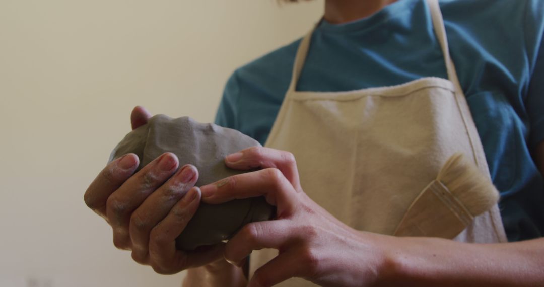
8.7 in of clearance, enough for the lump of clay at (209, 168)?
Yes.
Depth estimate for the lump of clay at (209, 168), please.
About 18.5 in.
